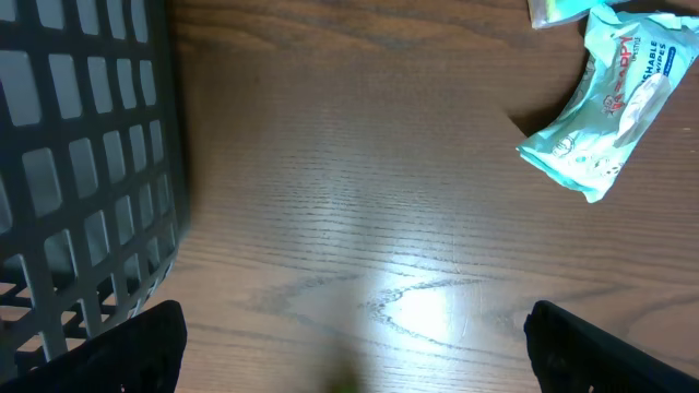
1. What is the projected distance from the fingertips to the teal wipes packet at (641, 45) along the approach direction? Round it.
Around 6 inches to go.
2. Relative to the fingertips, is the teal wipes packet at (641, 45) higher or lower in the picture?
In the picture, the teal wipes packet at (641, 45) appears higher than the fingertips.
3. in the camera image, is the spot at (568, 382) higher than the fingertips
No.
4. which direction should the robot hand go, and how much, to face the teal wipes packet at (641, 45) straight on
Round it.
About 6 inches to the right and 2 inches up.
